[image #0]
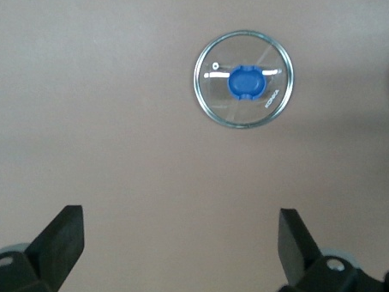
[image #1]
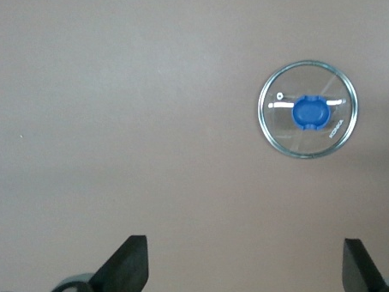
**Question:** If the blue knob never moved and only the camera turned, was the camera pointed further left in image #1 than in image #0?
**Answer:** Yes.

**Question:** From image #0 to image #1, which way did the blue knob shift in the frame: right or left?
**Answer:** Right.

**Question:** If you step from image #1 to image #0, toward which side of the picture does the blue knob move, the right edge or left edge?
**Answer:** Left edge.

